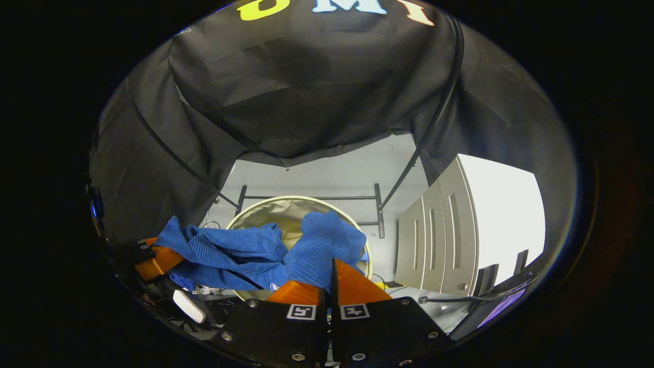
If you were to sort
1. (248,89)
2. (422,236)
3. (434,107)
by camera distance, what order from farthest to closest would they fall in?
(434,107), (248,89), (422,236)

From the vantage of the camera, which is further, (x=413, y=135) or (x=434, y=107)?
(x=413, y=135)

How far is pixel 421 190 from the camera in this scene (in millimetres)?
909

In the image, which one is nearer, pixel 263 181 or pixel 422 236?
pixel 422 236

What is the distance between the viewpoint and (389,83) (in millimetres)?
658

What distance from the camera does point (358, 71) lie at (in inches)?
23.68

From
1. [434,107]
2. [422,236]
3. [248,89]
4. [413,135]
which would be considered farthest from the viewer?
[413,135]

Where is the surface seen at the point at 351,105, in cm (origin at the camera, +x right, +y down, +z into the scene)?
(12.6, -51.9, 79.6)

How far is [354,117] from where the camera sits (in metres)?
0.884

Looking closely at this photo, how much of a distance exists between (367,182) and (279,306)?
0.949 m

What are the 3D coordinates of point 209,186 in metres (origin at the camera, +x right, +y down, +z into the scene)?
(-0.827, -0.008, 0.919)

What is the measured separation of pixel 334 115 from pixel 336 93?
15.4 cm

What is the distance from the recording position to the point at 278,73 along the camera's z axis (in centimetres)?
58.6

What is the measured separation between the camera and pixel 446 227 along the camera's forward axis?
13.34 inches

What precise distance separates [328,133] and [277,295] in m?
1.013

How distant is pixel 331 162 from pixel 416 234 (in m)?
0.734

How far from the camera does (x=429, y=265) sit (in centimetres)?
37.0

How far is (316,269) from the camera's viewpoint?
0.373 feet

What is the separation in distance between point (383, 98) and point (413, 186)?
62.0 cm

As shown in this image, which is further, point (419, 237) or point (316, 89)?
point (316, 89)

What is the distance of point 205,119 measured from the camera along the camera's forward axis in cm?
70.2

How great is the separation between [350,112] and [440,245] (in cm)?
85.0

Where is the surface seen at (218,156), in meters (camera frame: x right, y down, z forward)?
(-0.789, -0.257, 0.962)
